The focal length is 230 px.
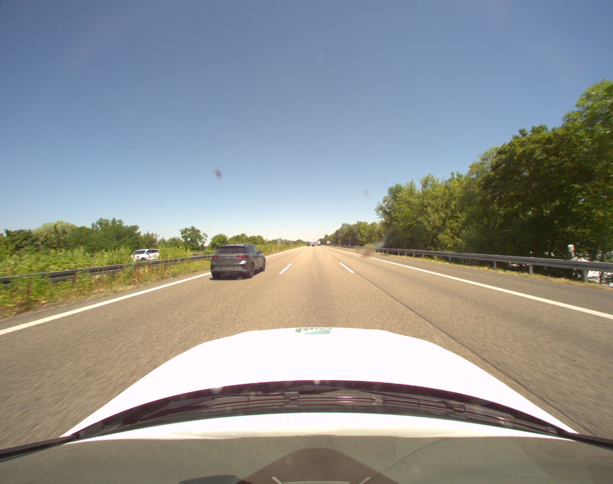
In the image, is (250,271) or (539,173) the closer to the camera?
(250,271)

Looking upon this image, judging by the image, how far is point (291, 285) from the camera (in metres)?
8.49

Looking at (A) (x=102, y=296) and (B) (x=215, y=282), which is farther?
(B) (x=215, y=282)

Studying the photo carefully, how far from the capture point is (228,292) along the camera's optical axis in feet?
24.1

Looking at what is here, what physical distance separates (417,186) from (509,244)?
10547mm

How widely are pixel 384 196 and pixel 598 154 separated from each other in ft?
84.4

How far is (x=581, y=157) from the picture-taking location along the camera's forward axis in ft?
34.8

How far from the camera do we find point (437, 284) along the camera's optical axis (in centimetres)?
822

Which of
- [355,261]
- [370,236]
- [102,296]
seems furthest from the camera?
[370,236]

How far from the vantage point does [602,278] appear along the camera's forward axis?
1104cm

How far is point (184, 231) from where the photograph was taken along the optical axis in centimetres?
6059

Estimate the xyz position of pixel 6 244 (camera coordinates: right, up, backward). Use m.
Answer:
(-31.89, -0.42, -23.99)

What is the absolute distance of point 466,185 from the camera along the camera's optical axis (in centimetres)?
1826

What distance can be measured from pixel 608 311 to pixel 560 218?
9.52 m

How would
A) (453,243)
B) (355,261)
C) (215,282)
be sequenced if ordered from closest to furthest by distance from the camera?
(215,282) < (355,261) < (453,243)

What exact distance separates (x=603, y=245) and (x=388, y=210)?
26155 millimetres

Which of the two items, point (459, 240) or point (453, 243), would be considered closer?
point (459, 240)

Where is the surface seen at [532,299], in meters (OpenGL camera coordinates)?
(5.72, -1.50, -5.92)

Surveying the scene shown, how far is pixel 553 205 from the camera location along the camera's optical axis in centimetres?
1317

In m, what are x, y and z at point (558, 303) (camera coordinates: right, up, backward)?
(5.91, -1.49, -5.48)

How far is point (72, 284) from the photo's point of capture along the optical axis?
7563 millimetres

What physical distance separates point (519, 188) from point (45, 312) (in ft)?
65.0

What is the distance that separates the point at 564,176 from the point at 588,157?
8.15 feet
